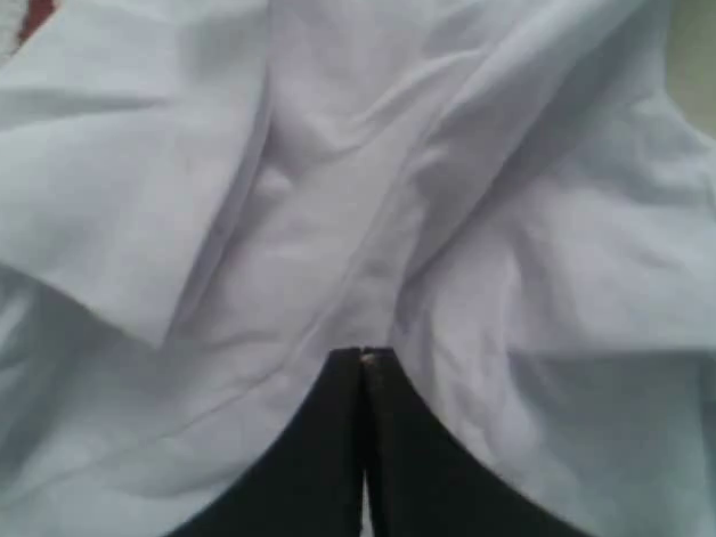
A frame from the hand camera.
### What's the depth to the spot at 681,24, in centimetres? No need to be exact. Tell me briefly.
Along the camera's viewing axis, the spot at 681,24 is 13 centimetres out.

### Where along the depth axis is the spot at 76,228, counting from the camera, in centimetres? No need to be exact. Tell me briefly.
Along the camera's viewing axis, the spot at 76,228 is 14 centimetres out.

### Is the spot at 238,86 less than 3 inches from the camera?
No

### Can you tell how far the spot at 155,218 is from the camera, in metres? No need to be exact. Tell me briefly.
Looking through the camera, the spot at 155,218 is about 0.14 metres away.

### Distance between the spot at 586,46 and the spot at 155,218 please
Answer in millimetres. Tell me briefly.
Taking depth into account, the spot at 586,46 and the spot at 155,218 are 113 millimetres apart.

